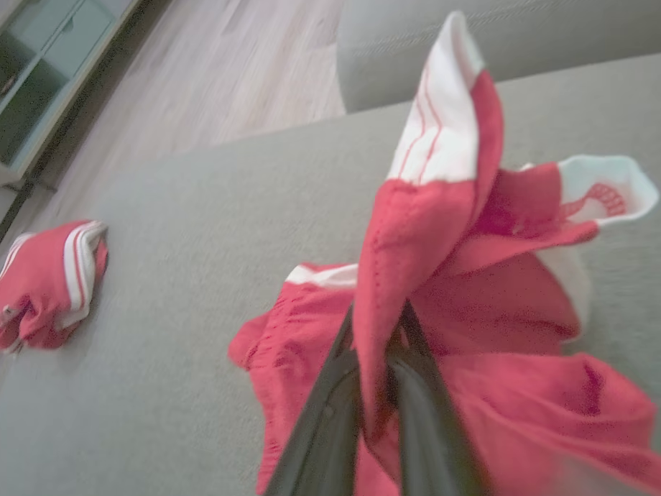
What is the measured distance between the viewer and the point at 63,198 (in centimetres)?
172.5

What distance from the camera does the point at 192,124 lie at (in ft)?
4.576

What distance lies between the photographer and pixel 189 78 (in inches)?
63.15

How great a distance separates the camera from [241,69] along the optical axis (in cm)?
140.1

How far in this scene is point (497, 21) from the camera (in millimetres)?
382

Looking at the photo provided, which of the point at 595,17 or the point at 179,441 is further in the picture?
the point at 595,17

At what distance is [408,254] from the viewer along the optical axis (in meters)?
0.084

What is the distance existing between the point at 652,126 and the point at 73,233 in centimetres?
55.0

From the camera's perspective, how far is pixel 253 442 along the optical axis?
0.226 m

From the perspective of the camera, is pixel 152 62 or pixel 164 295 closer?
pixel 164 295

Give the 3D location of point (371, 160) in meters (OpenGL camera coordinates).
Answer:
(0.034, 0.071, -0.296)

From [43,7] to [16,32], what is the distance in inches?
7.26

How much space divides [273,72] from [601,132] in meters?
1.232

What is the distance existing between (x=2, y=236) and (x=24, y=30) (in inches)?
37.31

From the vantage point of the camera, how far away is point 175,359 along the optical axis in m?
0.300

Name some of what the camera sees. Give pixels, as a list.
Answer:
- garment [511, 391]

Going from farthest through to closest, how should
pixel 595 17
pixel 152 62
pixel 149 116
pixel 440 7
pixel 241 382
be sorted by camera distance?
pixel 152 62 > pixel 149 116 > pixel 440 7 > pixel 595 17 > pixel 241 382

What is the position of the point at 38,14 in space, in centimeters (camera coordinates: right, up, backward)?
(-130.9, 104.7, -175.7)
